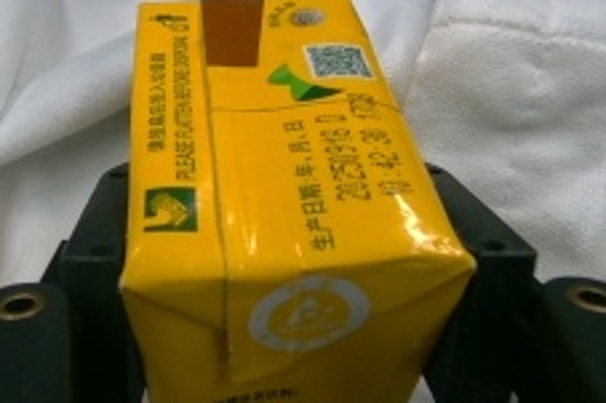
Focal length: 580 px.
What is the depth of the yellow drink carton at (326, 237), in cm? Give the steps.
Actual size ~ 3.4 cm
Edge pixels: (129, 237), (455, 237)
Apparent size = 455 - 129 = 326 px
Distance = focal length * actual size / apparent size = 580 * 3.4 / 326 = 6.0 cm
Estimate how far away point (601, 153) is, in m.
0.107
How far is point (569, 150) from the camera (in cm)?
10.8
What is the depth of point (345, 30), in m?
0.083
